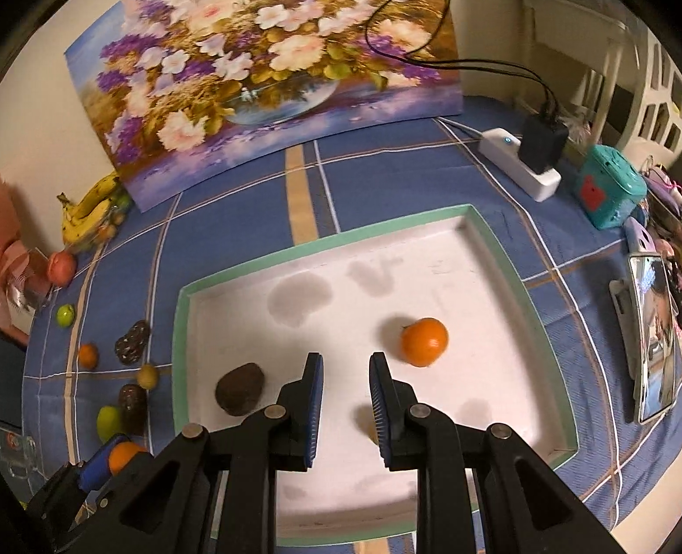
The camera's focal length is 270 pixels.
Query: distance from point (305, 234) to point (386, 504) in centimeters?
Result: From point (305, 234) to point (386, 504) it is 24.9 cm.
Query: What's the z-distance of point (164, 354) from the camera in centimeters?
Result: The distance from the camera to point (164, 354) is 23.2 cm.
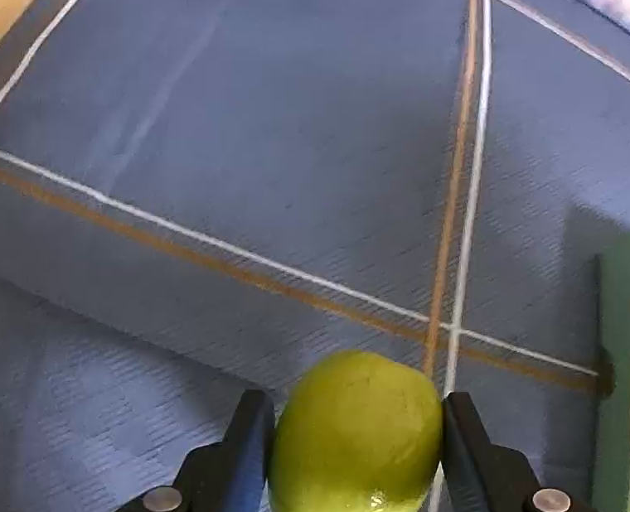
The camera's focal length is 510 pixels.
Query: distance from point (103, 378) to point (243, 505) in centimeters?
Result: From point (103, 378) to point (243, 505) it is 8.0 cm.
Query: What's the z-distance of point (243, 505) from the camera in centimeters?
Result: The distance from the camera to point (243, 505) is 8.7 cm.
